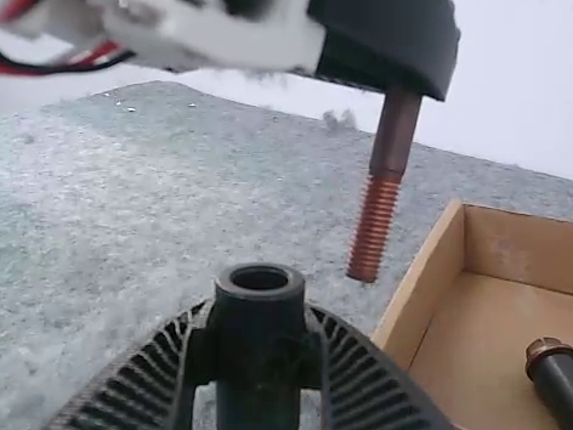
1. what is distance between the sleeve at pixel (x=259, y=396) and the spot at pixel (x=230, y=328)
1.6 cm.
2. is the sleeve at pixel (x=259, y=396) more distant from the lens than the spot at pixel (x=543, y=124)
No.
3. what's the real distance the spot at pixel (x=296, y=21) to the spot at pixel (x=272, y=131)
47.4 cm.
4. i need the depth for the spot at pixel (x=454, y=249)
28.4 cm.
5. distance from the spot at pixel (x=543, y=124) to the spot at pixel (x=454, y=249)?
21.7 cm.
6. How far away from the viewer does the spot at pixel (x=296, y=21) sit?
8.2 cm.
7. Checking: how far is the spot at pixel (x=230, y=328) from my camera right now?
11.1 cm.
